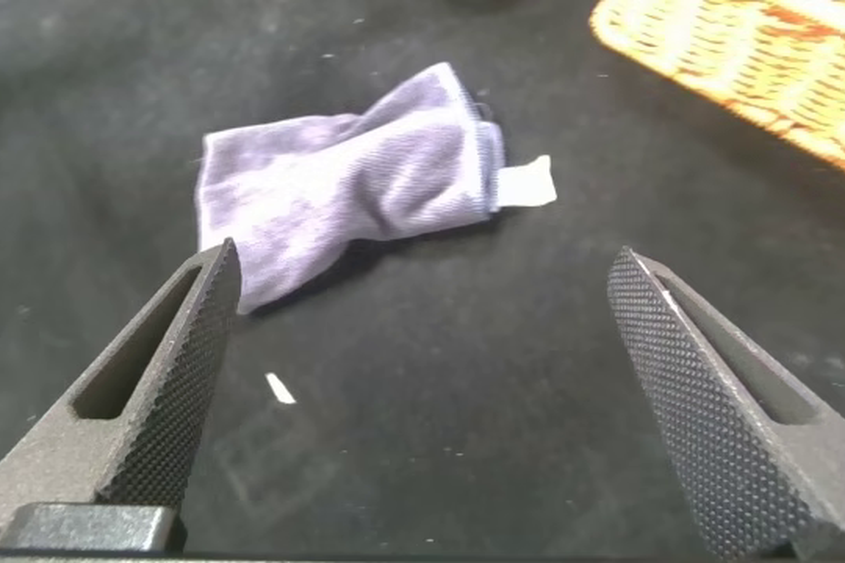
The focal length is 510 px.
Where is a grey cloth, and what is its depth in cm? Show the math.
Location: (315, 182)
Edges: (199, 235), (489, 122)
Size in pixels = sqrt((489 - 199)^2 + (235 - 122)^2) = 311 px
Real size: about 17.0 cm
Distance = focal length * real size / size in pixels = 510 * 17.0 / 311 = 27.9 cm
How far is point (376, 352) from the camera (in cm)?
25.7
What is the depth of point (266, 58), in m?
0.364
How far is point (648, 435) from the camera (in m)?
0.214
